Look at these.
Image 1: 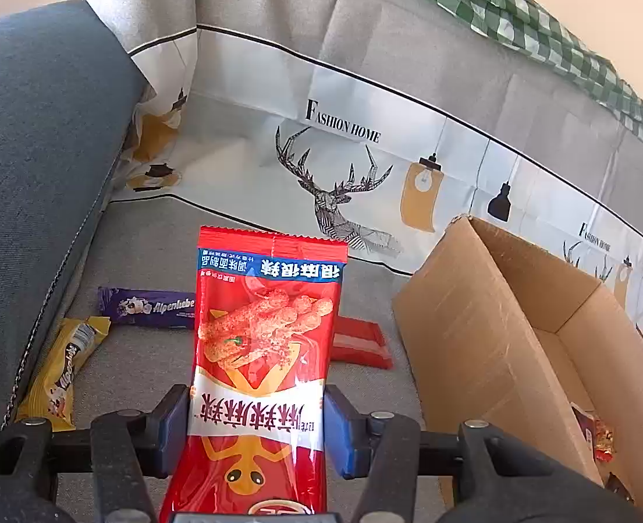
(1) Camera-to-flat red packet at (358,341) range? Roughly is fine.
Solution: 385 mm
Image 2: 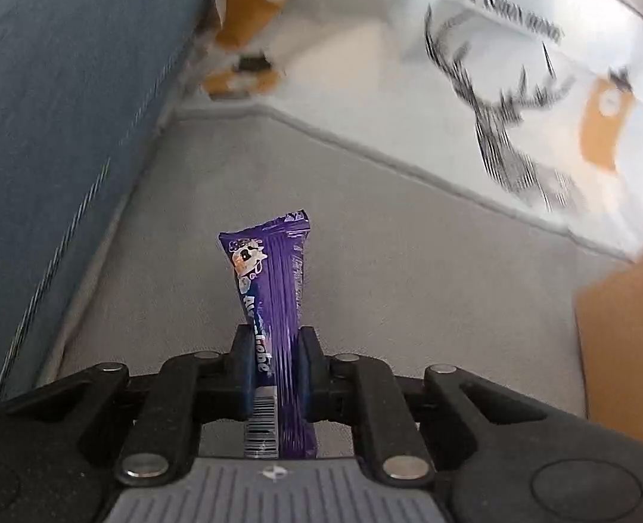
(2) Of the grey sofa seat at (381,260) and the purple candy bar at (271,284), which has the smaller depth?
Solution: the purple candy bar
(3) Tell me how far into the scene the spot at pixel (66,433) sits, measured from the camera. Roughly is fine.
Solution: 64 mm
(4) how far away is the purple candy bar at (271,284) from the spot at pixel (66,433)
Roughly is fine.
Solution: 78 mm
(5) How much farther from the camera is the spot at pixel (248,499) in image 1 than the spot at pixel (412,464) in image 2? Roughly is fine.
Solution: 59 mm
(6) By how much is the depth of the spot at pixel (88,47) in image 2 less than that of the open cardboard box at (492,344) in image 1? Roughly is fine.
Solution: 177 mm
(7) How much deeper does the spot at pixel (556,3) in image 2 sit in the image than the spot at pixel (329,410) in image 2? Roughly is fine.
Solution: 249 mm
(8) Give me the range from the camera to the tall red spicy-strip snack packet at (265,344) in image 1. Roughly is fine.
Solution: 149 mm
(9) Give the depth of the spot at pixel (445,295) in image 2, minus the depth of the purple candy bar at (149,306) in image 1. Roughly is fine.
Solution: -40 mm
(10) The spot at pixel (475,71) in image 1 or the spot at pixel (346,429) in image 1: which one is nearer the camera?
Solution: the spot at pixel (346,429) in image 1
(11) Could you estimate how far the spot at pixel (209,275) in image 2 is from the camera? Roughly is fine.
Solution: 218 mm
